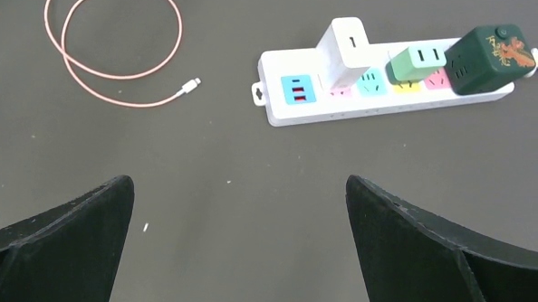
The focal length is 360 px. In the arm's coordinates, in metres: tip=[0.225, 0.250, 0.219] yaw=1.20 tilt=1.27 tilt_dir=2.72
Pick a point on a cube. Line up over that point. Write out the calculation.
Cube: at (490, 58)
Spot straight below the gripper: (210, 237)
Offset right in the image ≈ 0.268 m
Offset up in the image ≈ 0.166 m
Image right, in the arm's axes = (cos(yaw), sin(yaw)) = (cos(1.20), sin(1.20)) = (0.362, 0.932)
Image up, in the arm's axes = (-sin(yaw), cos(yaw)) = (-0.932, 0.362)
Move = offset right × image right + offset up × image up = 0.268 × (0.362, 0.932) + 0.166 × (-0.932, 0.362) = (-0.058, 0.310) m
Target = tip + move = (0.225, 0.250) + (-0.058, 0.310) = (0.167, 0.560) m
Distance to move = √((-0.058)² + 0.310²) = 0.315 m
Lined up before the move (within 0.02 m)? 0.315 ≥ 0.02, so no
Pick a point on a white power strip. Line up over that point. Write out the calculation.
White power strip: at (371, 95)
Spot straight below the gripper: (210, 237)
Offset right in the image ≈ 0.167 m
Offset up in the image ≈ 0.148 m
Image right, in the arm's axes = (cos(yaw), sin(yaw)) = (cos(1.20), sin(1.20)) = (0.362, 0.932)
Image up, in the arm's axes = (-sin(yaw), cos(yaw)) = (-0.932, 0.362)
Move = offset right × image right + offset up × image up = 0.167 × (0.362, 0.932) + 0.148 × (-0.932, 0.362) = (-0.077, 0.209) m
Target = tip + move = (0.225, 0.250) + (-0.077, 0.209) = (0.148, 0.459) m
Distance to move = √((-0.077)² + 0.209²) = 0.223 m
Lined up before the move (within 0.02 m)? 0.223 ≥ 0.02, so no
